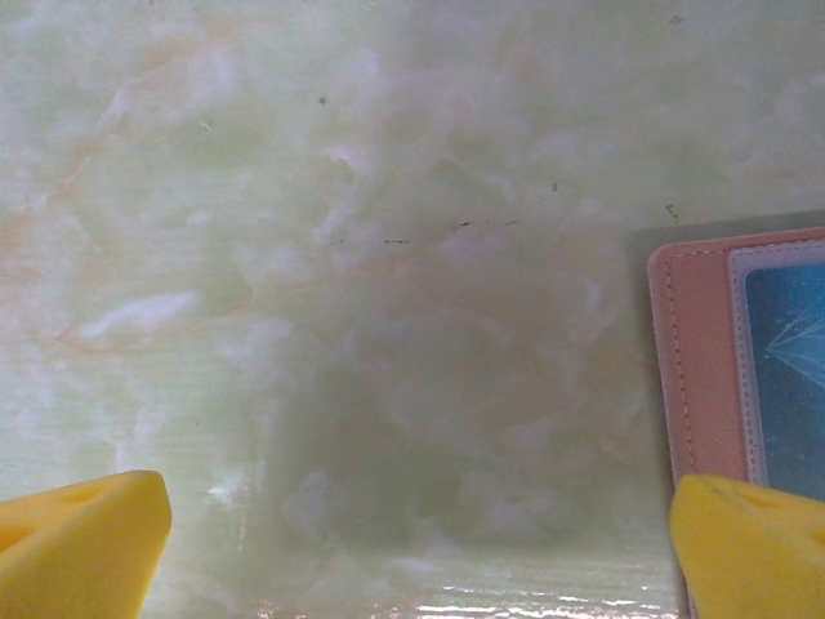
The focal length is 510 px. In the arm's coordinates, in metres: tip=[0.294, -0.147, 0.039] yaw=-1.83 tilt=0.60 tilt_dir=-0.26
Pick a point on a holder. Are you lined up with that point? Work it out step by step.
Holder: pixel (696, 363)
Spot straight below the gripper: (419, 443)
Error right in the image ≈ 0.066 m
Error up in the image ≈ 0.020 m
Image right, in the arm's axes = (cos(yaw), sin(yaw)) = (cos(-1.83), sin(-1.83)) = (-0.256, -0.967)
Image up, in the arm's axes = (-sin(yaw), cos(yaw)) = (0.967, -0.256)
Move = error right × image right + error up × image up = 0.066 × (-0.256, -0.967) + 0.020 × (0.967, -0.256) = (0.002, -0.069) m
Goal = tip + move = (0.294, -0.147) + (0.002, -0.069) = (0.296, -0.216) m
Length of the move = √(0.002² + (-0.069)²) = 0.069 m
Lined up (within 0.02 m)? 0.069 ≥ 0.02, so no
